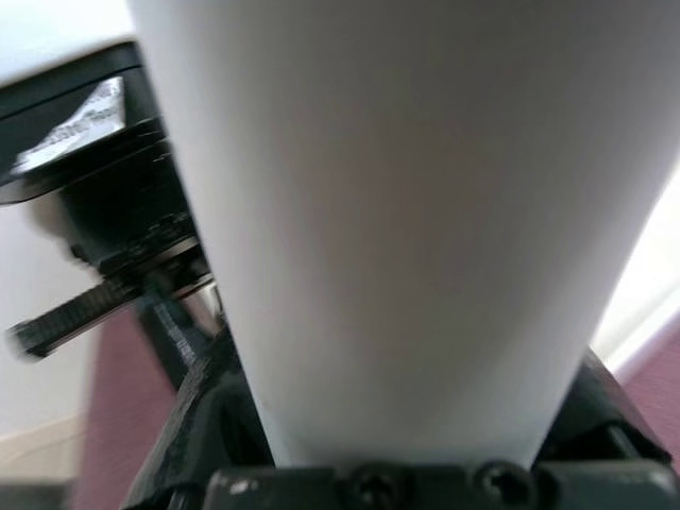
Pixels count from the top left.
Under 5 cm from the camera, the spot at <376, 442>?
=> No
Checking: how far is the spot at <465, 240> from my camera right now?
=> Approx. 4.7 cm
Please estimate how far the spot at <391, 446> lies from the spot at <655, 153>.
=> Approx. 5.2 cm
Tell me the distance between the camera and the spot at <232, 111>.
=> Approx. 4.5 cm
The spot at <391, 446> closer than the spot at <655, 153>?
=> No
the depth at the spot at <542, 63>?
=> Approx. 3.8 cm
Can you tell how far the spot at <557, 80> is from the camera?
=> Approx. 3.9 cm
